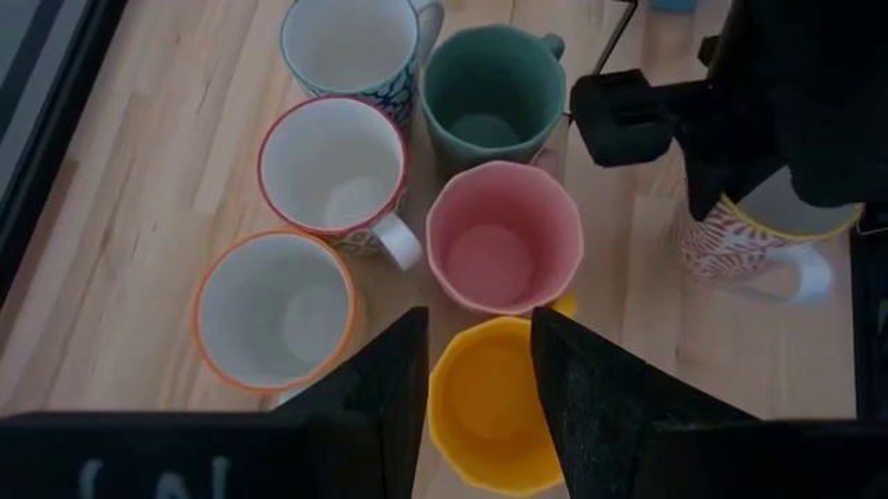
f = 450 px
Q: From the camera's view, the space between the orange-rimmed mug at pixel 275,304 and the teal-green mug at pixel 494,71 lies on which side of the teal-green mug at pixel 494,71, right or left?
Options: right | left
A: left
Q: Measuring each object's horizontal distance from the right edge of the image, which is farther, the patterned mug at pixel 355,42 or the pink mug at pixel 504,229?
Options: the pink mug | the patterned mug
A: the patterned mug
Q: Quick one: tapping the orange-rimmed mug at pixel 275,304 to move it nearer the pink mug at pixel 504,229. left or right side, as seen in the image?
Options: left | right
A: left
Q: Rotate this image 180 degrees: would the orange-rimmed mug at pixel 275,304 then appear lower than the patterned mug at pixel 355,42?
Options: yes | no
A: no
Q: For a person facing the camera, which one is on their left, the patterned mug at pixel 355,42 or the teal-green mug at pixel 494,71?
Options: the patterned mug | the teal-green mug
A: the teal-green mug
